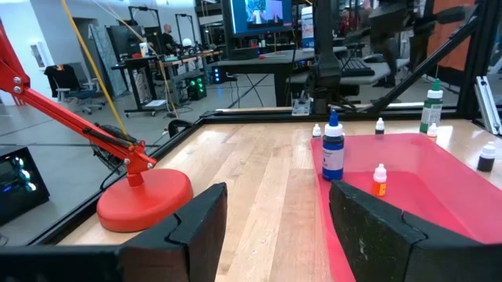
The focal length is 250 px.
<question>Distance of the blue bottle from the gripper fingertips?</question>
<answer>12.8 in.</answer>
